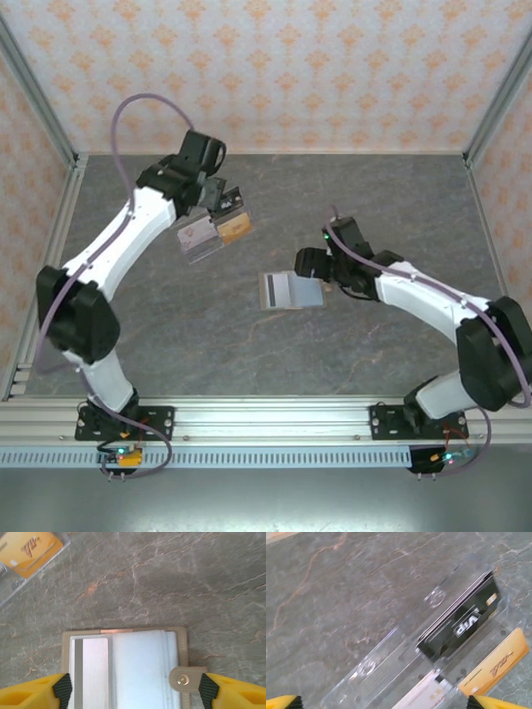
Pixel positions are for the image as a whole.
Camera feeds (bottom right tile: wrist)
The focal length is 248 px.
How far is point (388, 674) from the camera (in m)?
0.251
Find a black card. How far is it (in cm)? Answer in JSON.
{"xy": [460, 625], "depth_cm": 23.4}
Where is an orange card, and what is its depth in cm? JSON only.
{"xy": [493, 662], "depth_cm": 25.2}
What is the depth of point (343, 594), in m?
0.373
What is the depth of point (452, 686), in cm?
24.8
